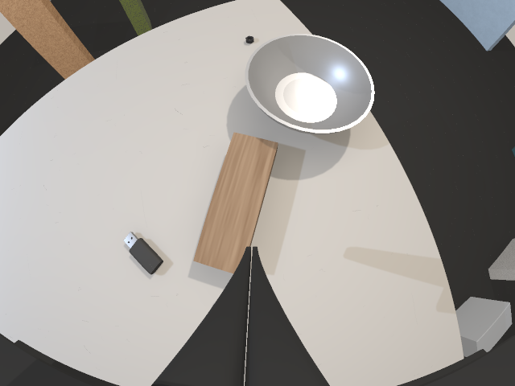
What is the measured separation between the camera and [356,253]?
20.1 centimetres

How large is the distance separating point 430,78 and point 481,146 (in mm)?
625

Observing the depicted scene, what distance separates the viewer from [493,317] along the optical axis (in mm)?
651

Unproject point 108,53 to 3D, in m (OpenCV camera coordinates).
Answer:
(-0.223, -0.209, 0.267)

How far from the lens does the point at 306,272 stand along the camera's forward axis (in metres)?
0.199

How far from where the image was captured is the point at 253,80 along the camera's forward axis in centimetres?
21.3

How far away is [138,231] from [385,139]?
26.9 cm

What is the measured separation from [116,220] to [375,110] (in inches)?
55.36

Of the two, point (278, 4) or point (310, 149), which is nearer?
point (310, 149)

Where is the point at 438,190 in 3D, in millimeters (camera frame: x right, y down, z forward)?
(1045, -16, 1112)

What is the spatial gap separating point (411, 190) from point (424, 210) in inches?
45.70

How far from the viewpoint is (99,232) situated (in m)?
0.210

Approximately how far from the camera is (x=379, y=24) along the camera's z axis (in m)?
1.413

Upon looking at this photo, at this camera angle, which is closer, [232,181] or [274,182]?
[232,181]

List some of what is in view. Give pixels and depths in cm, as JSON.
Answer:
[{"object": "block", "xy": [236, 202], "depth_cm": 19.3}, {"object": "nut", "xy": [249, 41], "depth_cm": 25.3}, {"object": "bowl", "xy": [310, 83], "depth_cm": 23.7}, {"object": "USB stick", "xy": [143, 253], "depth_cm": 19.6}]

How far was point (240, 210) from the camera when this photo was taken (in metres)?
0.192

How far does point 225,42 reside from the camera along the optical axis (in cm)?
25.9

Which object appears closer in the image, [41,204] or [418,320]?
[418,320]
